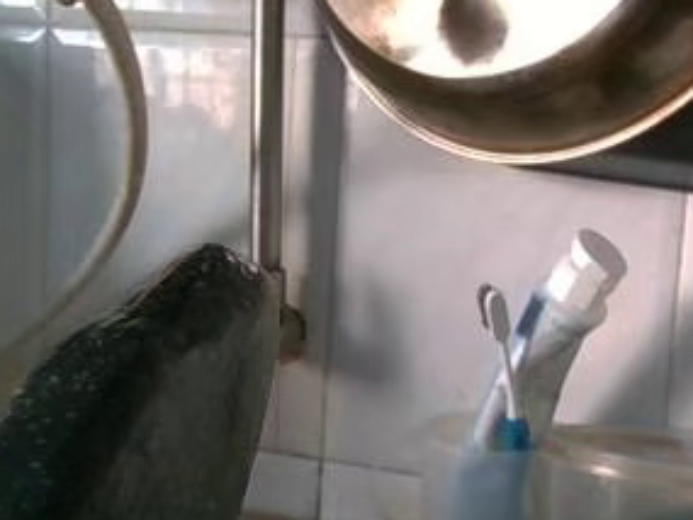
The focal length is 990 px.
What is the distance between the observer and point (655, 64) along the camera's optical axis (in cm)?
40.4

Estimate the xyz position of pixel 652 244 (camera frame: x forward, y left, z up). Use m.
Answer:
(0.476, -0.154, 0.008)

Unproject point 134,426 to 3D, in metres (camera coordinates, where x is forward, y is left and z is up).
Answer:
(0.071, 0.014, -0.011)

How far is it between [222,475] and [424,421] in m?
0.456

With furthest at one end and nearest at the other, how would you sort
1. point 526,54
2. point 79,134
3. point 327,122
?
point 79,134, point 327,122, point 526,54

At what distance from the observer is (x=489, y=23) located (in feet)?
1.384

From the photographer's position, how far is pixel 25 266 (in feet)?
2.058

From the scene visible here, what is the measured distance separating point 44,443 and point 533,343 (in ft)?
1.221

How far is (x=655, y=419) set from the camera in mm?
483

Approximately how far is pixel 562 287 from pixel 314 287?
0.175 metres

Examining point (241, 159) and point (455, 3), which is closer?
point (455, 3)

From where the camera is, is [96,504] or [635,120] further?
[635,120]

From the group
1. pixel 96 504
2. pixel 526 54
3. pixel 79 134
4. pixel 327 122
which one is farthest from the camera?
pixel 79 134

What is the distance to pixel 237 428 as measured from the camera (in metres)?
0.092

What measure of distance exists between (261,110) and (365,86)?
0.055 meters

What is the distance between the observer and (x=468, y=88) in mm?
437

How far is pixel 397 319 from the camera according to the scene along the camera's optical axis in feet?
1.754

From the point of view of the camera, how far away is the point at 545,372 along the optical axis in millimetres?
438

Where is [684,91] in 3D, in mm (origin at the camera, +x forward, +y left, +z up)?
(401, -144, 73)

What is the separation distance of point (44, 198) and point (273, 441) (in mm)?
200

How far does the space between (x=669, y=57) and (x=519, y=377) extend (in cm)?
15.5

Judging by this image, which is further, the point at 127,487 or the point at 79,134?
the point at 79,134

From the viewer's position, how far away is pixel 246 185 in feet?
1.847
